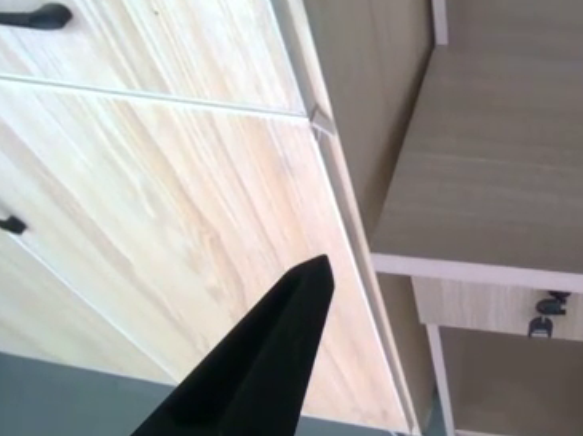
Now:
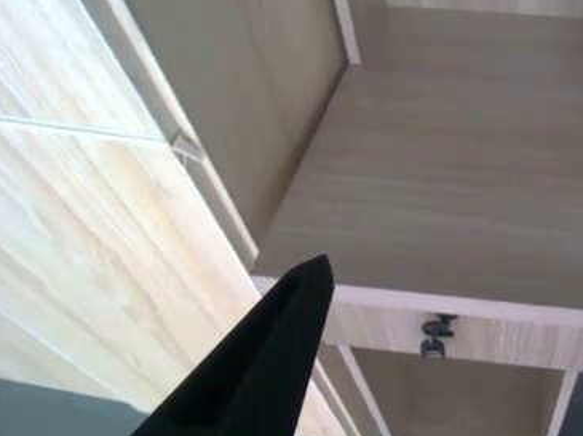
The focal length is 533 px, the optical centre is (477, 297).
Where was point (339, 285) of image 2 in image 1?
[462, 262]
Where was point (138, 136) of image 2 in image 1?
[278, 111]
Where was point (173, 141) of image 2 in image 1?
[312, 117]
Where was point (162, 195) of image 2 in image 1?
[285, 172]
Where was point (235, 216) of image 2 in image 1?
[350, 194]
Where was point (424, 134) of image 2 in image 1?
[522, 115]
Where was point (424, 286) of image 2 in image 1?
[546, 264]
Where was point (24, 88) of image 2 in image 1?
[173, 63]
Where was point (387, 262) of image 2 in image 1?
[506, 241]
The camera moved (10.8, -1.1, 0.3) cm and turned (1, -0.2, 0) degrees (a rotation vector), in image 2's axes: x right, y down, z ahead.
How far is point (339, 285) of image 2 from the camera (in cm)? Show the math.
In image 1: (462, 262)
Lens distortion: small
With the camera's turn undone = (462, 262) rotated by (-1, 0.2, 0) degrees = (464, 271)
Disparity in x = 464 − 339 = 125 px
Pixels from centre = 464 − 477 = -13 px
Depth = (focal length × move right − pixels from centre × move ahead) ÷ disparity = (533 × 10.8 − (-13) × 0.3) ÷ 125 = (5756.4 − (-3.9)) ÷ 125 = 5760.3 ÷ 125 = 46.1 cm
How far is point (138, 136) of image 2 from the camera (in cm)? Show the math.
In image 1: (278, 111)
Lens distortion: small
With the camera's turn undone = (278, 111) rotated by (-1, 0.2, 0) degrees = (281, 122)
Disparity in x = 281 − 138 = 143 px
Pixels from centre = 281 − 477 = -196 px
Depth = (focal length × move right − pixels from centre × move ahead) ÷ disparity = (533 × 10.8 − (-196) × 0.3) ÷ 143 = (5756.4 − (-58.8)) ÷ 143 = 5815.2 ÷ 143 = 40.7 cm
